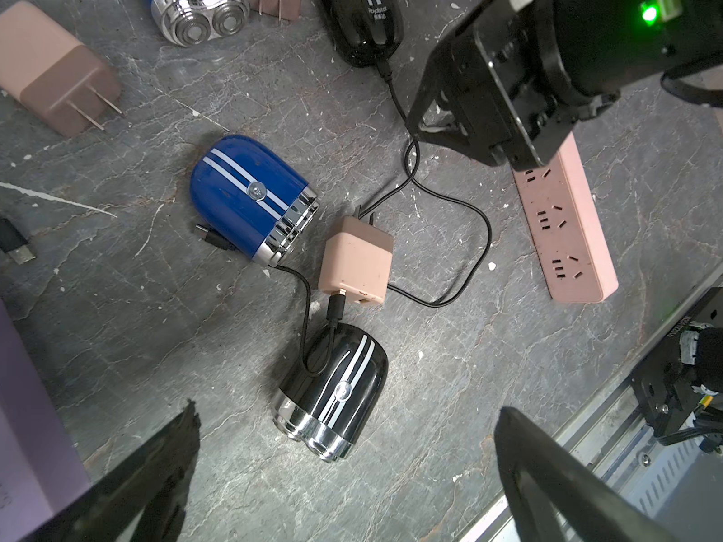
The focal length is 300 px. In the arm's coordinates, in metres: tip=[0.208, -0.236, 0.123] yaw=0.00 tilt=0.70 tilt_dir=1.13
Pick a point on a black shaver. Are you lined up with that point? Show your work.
Black shaver: pixel (326, 398)
Spot straight below the gripper: (299, 377)
Error right in the image ≈ 0.015 m
Error up in the image ≈ -0.011 m
Image right, in the arm's axes = (cos(yaw), sin(yaw)) = (cos(0.00), sin(0.00)) = (1.000, 0.000)
Image up, in the arm's axes = (-sin(yaw), cos(yaw)) = (0.000, 1.000)
Move = error right × image right + error up × image up = 0.015 × (1.000, 0.000) + (-0.011) × (0.000, 1.000) = (0.015, -0.011) m
New position = tip + move = (0.208, -0.236) + (0.015, -0.011) = (0.223, -0.247) m
Distance to move = √(0.015² + (-0.011)²) = 0.019 m
Lined up (within 0.02 m)? 0.019 < 0.02, so yes
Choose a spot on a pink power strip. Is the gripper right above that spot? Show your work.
Pink power strip: pixel (573, 253)
Spot straight below the gripper: (299, 377)
Error right in the image ≈ 0.228 m
Error up in the image ≈ 0.077 m
Image right, in the arm's axes = (cos(yaw), sin(yaw)) = (cos(0.00), sin(0.00)) = (1.000, 0.000)
Image up, in the arm's axes = (-sin(yaw), cos(yaw)) = (0.000, 1.000)
Move = error right × image right + error up × image up = 0.228 × (1.000, 0.000) + 0.077 × (0.000, 1.000) = (0.228, 0.077) m
New position = tip + move = (0.208, -0.236) + (0.228, 0.077) = (0.436, -0.159) m
Distance to move = √(0.228² + 0.077²) = 0.241 m
Lined up (within 0.02 m)? 0.241 ≥ 0.02, so no
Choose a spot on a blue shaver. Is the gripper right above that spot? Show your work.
Blue shaver: pixel (256, 204)
Spot straight below the gripper: (299, 377)
Error right in the image ≈ -0.026 m
Error up in the image ≈ 0.090 m
Image right, in the arm's axes = (cos(yaw), sin(yaw)) = (cos(0.00), sin(0.00)) = (1.000, 0.000)
Image up, in the arm's axes = (-sin(yaw), cos(yaw)) = (0.000, 1.000)
Move = error right × image right + error up × image up = -0.026 × (1.000, 0.000) + 0.090 × (0.000, 1.000) = (-0.026, 0.090) m
New position = tip + move = (0.208, -0.236) + (-0.026, 0.090) = (0.182, -0.146) m
Distance to move = √((-0.026)² + 0.090²) = 0.094 m
Lined up (within 0.02 m)? 0.094 ≥ 0.02, so no
